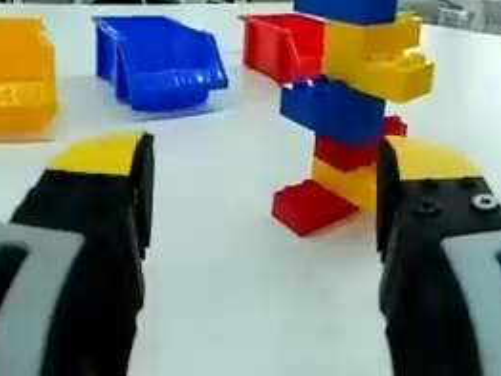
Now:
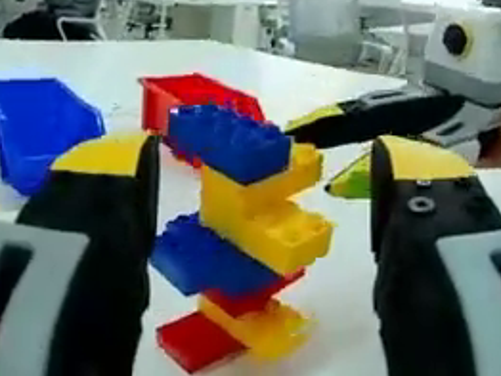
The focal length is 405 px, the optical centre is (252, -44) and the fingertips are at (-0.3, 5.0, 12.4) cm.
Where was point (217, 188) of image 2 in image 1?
[338, 37]
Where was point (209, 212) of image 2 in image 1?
[330, 65]
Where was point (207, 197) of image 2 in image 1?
[328, 52]
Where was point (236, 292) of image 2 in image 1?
[352, 139]
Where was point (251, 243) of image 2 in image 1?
[366, 81]
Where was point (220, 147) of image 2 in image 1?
out of view
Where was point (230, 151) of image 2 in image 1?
out of view
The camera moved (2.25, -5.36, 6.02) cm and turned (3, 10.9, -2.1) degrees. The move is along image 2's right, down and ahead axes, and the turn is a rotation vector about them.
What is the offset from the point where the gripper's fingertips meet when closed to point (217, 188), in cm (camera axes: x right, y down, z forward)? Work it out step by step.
Match in image 1: (338, 37)
Lens distortion: too large to triangulate
Estimated depth ≈ 17.5 cm
Right of the camera ≈ -1.7 cm
Down from the camera ≈ 11.4 cm
From the fingertips = (right, down, depth) - fingertips = (-1.7, 11.4, 17.5) - (-0.3, 5.0, 12.4) = (-1.4, 6.4, 5.1) cm
Is that point where the fingertips would close? no
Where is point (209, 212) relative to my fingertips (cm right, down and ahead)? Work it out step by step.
Match in image 1: (330, 65)
Lens distortion: too large to triangulate
Estimated depth ≈ 17.8 cm
Right of the camera ≈ -2.2 cm
Down from the camera ≈ 13.3 cm
From the fingertips = (right, down, depth) - fingertips = (-2.2, 13.3, 17.8) - (-0.3, 5.0, 12.4) = (-1.9, 8.3, 5.4) cm
Is that point where the fingertips would close? no
